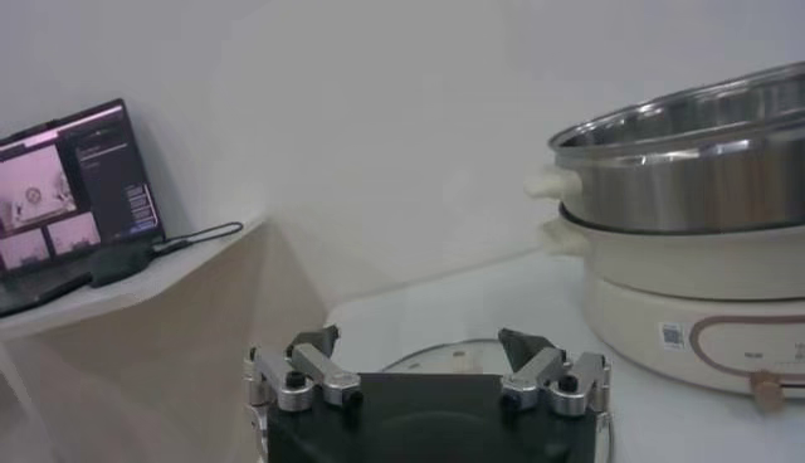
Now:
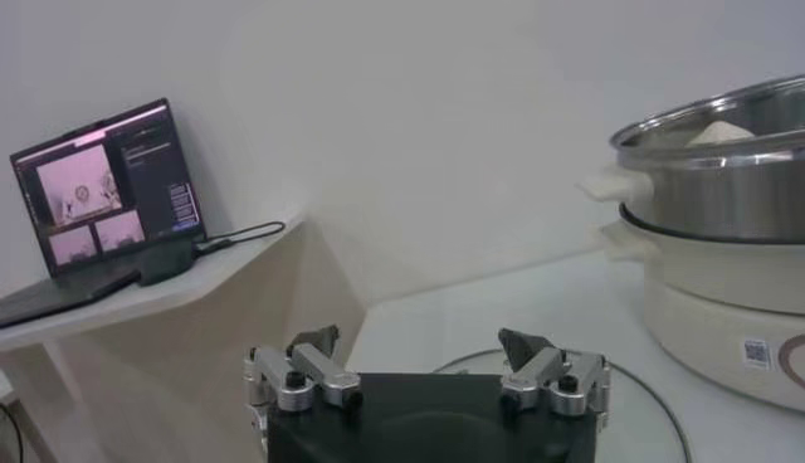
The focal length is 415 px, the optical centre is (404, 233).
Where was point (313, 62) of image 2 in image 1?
[272, 64]
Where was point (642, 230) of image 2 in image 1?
[576, 226]
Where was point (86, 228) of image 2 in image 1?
[38, 231]
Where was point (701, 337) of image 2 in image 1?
[628, 324]
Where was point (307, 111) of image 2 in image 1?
[267, 112]
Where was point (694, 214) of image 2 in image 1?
[617, 210]
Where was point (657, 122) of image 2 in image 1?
[592, 126]
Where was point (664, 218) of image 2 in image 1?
[593, 214]
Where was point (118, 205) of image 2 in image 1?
[73, 207]
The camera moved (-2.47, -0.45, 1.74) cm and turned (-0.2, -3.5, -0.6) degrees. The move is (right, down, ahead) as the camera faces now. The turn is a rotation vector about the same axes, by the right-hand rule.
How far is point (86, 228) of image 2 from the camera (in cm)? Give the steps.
Match in image 1: (38, 231)
Lens distortion: small
Corrected for the turn = (38, 231) rotated by (0.2, 3.5, 0.6) degrees = (81, 226)
Disparity in x = 81 - 86 = -5 px, too small to triangulate
Estimated depth ≈ 75.4 cm
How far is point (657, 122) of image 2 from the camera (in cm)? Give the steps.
Match in image 1: (592, 126)
Lens distortion: small
Corrected for the turn = (592, 126) rotated by (0.2, 3.5, 0.6) degrees = (625, 123)
Disparity in x = 625 - 657 = -32 px
Pixels from centre = 625 - 404 = 221 px
Depth = (focal length * move right - pixels from centre * move ahead) / disparity = (415 * (-2.47) - 221 * 1.74) / (-32) = (-1025.05 - 384.54) / (-32) = -1409.59 / (-32) = 44.0 cm
